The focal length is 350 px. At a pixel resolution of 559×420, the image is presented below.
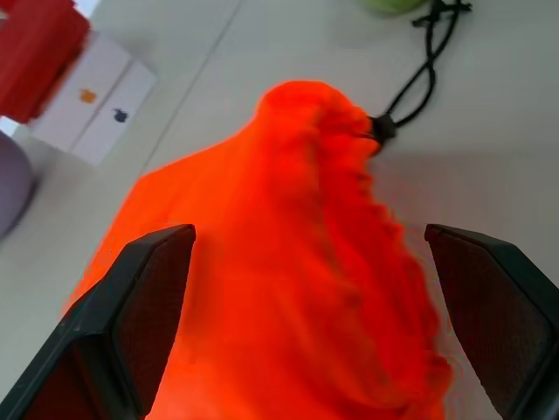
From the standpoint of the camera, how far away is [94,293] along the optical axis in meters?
0.06

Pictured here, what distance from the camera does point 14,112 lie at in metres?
0.26

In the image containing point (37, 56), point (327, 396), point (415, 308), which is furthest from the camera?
point (37, 56)

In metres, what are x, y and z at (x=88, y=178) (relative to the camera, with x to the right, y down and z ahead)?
(-0.170, -0.029, 0.306)

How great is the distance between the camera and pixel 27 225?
0.34 m

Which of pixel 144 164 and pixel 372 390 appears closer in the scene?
pixel 372 390

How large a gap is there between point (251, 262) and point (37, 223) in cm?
32.4

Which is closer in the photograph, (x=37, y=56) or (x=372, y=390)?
(x=372, y=390)

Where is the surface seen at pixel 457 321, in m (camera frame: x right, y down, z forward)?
(0.044, 0.027, 0.086)

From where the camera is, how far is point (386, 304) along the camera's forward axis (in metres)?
0.10

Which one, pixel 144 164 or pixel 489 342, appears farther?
pixel 144 164

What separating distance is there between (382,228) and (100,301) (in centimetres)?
8.7

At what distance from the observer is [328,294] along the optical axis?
87 mm

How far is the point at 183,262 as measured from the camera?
0.303 ft

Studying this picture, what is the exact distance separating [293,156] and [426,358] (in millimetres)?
70

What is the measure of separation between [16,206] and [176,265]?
341 millimetres

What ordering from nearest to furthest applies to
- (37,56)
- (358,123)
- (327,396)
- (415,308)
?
(327,396) < (415,308) < (358,123) < (37,56)

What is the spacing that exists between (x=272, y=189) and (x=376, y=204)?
0.155 feet

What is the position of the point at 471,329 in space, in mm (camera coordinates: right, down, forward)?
(45, 27, 80)

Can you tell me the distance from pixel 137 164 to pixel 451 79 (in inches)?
8.71

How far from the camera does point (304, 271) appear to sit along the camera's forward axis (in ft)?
0.29

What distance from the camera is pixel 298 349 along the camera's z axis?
8.1 cm

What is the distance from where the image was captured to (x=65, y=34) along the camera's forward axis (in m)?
0.26
